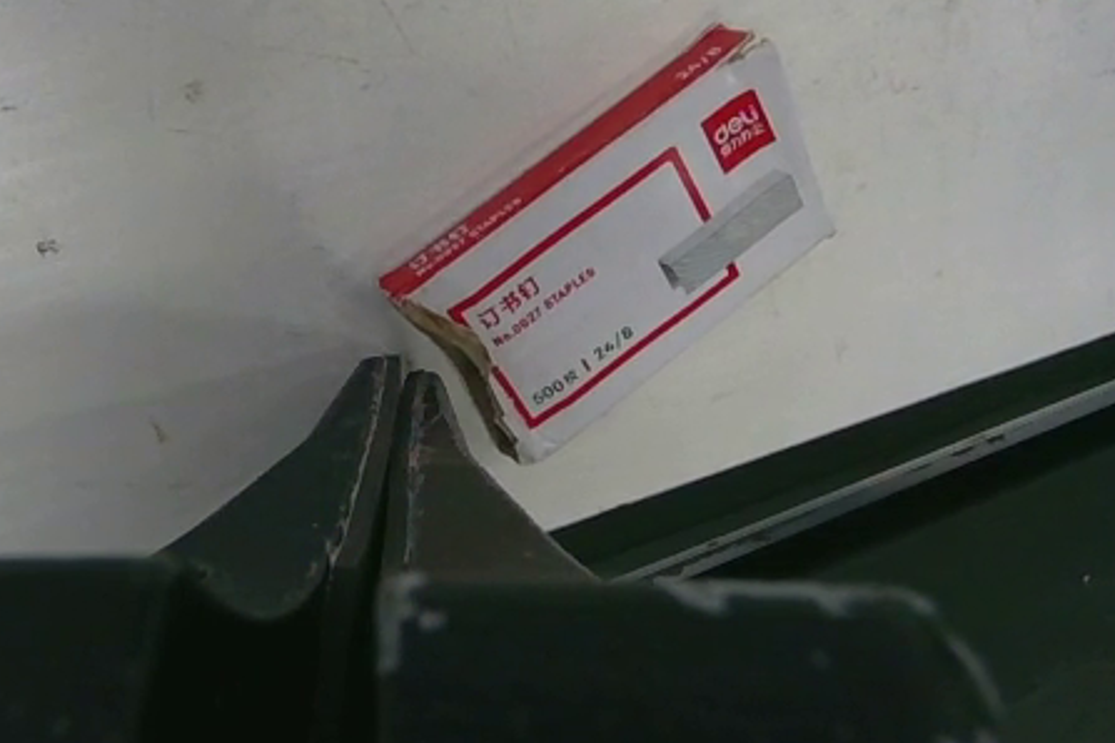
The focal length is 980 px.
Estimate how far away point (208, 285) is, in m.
0.141
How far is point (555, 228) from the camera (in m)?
0.145
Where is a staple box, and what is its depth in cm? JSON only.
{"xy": [614, 270], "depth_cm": 15.0}
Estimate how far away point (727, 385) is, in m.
0.181
